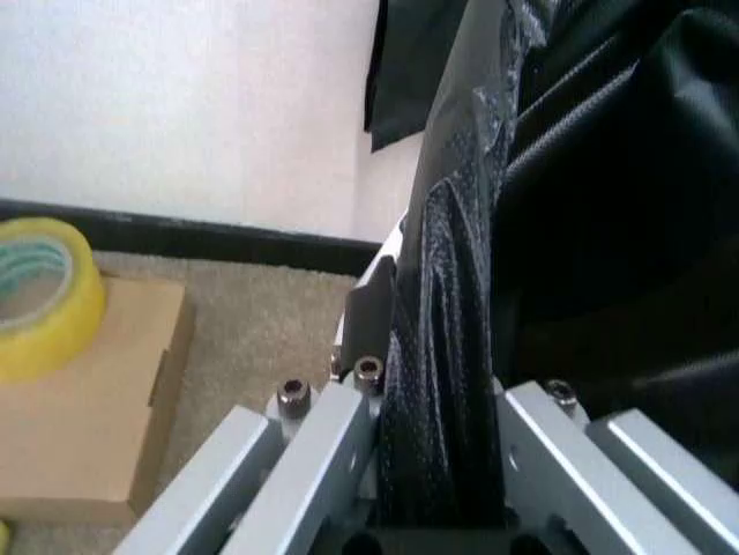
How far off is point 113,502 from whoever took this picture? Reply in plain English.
Point 113,502 sits about 0.318 meters away.
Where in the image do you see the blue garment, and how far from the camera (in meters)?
I can't answer that: there isn't a blue garment in the photo.
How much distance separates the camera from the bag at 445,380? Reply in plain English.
Approximately 0.088 meters.
